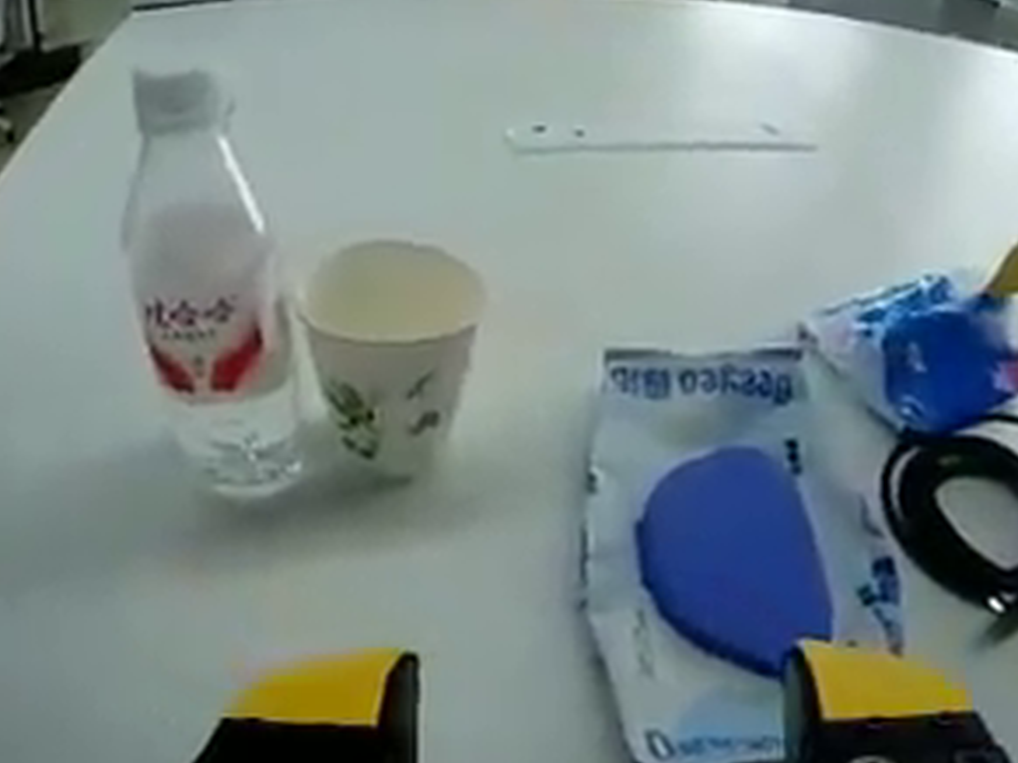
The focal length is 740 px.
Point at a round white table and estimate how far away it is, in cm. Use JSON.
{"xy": [617, 236], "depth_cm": 48.4}
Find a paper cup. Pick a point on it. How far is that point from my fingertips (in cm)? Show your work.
Where the fingertips would meet: at (588, 618), depth ≈ 12.4 cm
Paper cup: at (386, 344), depth ≈ 24.7 cm
Ahead = object depth - fingertip depth = 24.7 - 12.4 = 12.3 cm
Right of the fingertips ≈ -7.2 cm
Down from the fingertips ≈ -4.7 cm
Distance = √(ahead² + right² + down²) = √(12.3² + (-7.2)² + (-4.7)²) = 15.0 cm
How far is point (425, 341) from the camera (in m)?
0.251
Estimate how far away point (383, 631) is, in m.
0.241
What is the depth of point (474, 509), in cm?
29.3
